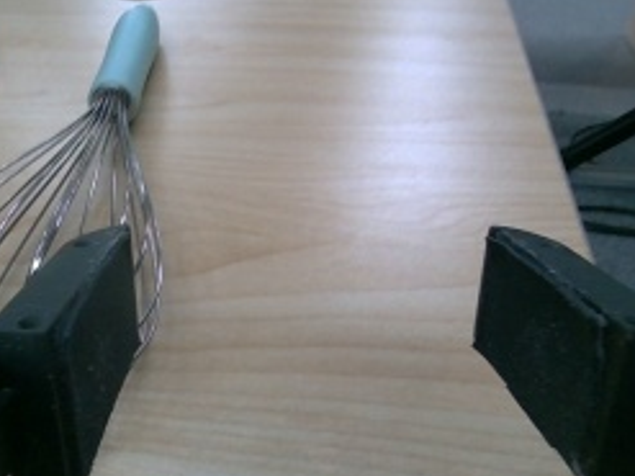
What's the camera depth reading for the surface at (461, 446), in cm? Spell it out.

Fourteen centimetres.

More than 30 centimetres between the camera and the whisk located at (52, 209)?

Nope.

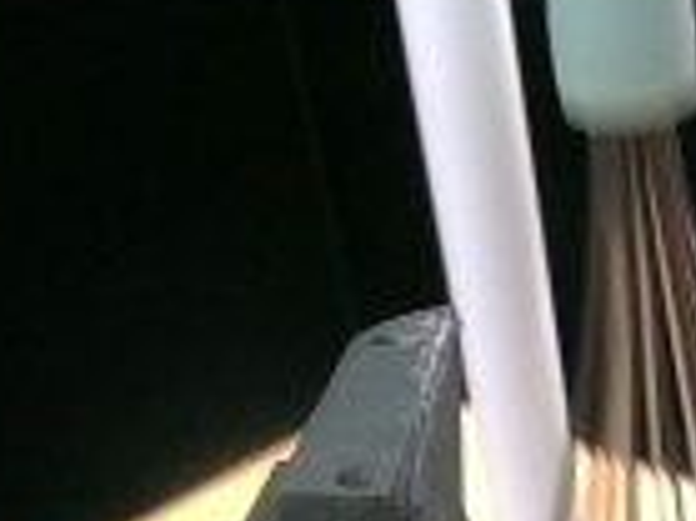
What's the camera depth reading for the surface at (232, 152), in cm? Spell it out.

One hundred forty centimetres.

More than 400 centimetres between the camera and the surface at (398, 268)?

Nope.

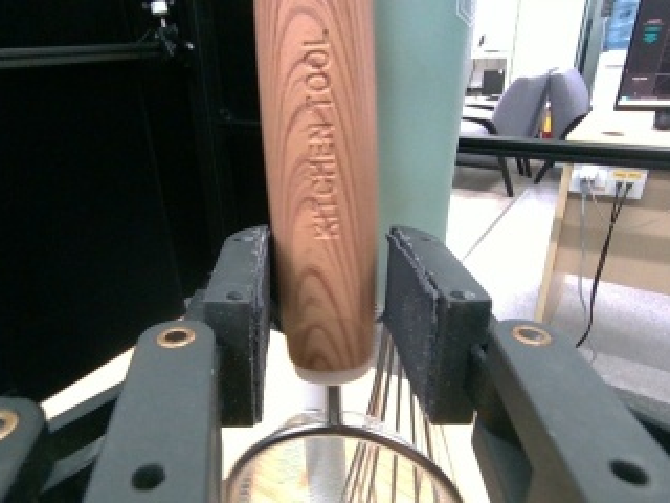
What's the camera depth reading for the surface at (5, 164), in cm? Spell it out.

Ninety-six centimetres.

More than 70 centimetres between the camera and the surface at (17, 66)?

Yep.

